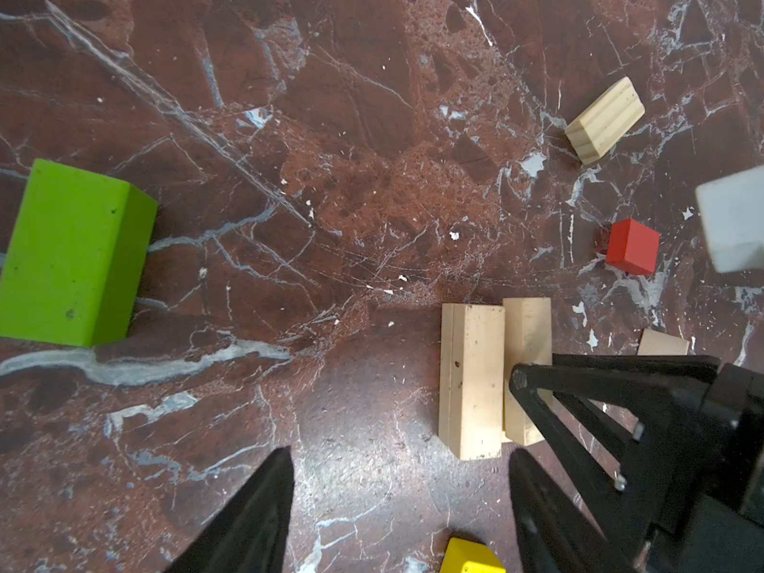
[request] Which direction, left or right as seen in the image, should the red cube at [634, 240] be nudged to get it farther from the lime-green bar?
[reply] Right.
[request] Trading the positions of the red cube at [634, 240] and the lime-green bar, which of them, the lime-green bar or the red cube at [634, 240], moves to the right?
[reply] The lime-green bar.
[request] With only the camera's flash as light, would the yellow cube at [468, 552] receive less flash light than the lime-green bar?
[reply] Yes.
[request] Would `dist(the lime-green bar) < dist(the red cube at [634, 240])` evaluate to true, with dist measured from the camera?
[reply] Yes.
